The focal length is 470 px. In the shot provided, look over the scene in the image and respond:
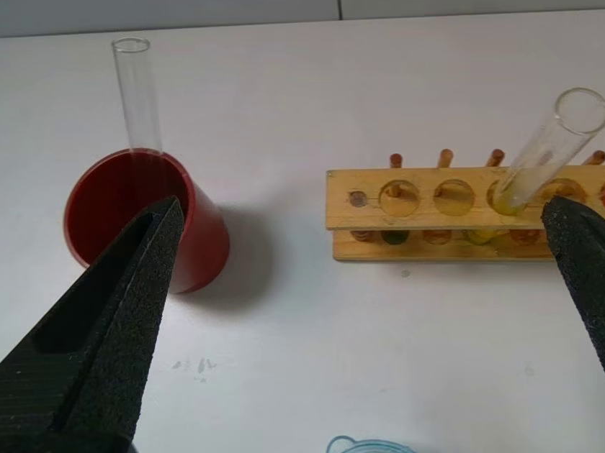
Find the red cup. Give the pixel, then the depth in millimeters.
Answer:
(103, 205), 312 millimeters

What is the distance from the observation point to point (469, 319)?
1.050ft

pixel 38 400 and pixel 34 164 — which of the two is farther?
pixel 34 164

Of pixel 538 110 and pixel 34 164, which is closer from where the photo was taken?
pixel 538 110

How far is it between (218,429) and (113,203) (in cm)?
17.0

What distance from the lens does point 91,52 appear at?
0.45 metres

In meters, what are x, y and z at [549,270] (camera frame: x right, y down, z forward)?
(0.177, 0.031, 0.322)

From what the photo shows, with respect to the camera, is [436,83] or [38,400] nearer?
[38,400]

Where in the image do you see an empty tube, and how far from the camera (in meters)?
[136,95], 0.250 meters

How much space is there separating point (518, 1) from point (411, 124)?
0.463 feet

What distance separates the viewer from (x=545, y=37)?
0.38 meters

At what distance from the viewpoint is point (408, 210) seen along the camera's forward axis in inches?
10.31

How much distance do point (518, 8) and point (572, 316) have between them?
0.26m

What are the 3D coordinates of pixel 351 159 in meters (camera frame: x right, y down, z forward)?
(0.040, -0.054, 0.374)

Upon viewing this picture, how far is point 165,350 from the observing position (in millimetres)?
346

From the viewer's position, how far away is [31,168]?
0.42 metres

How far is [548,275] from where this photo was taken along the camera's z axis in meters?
0.32

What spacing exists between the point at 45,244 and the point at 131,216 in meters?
0.10

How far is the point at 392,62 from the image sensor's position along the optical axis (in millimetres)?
397
